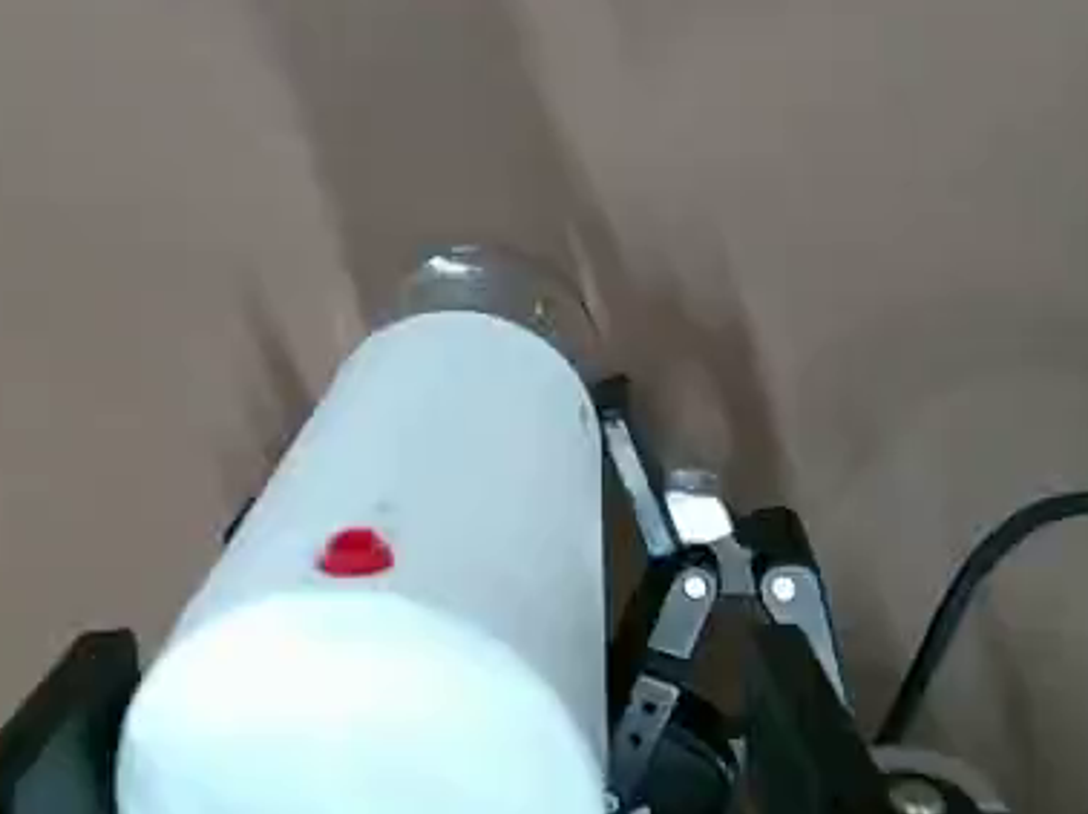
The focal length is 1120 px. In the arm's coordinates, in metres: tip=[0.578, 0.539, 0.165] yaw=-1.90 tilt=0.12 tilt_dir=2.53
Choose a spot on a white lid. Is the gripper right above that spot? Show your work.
White lid: at (424, 619)
Going straight down, the gripper lands at: (452, 639)
Gap right in the image ≈ 0.000 m
Gap up in the image ≈ 0.021 m
Image right, in the arm's axes = (cos(yaw), sin(yaw)) = (cos(-1.90), sin(-1.90)) = (-0.323, -0.946)
Image up, in the arm's axes = (-sin(yaw), cos(yaw)) = (0.946, -0.323)
Move = gap right * image right + gap up * image up = 0.000 * (-0.323, -0.946) + 0.021 * (0.946, -0.323) = (0.020, -0.007) m
Goal = tip + move = (0.578, 0.539) + (0.020, -0.007) = (0.598, 0.532) m
Length of the move = sqrt(0.020^2 + (-0.007)^2) = 0.021 m
Lined up (within 0.02 m)? 0.021 >= 0.02, so no
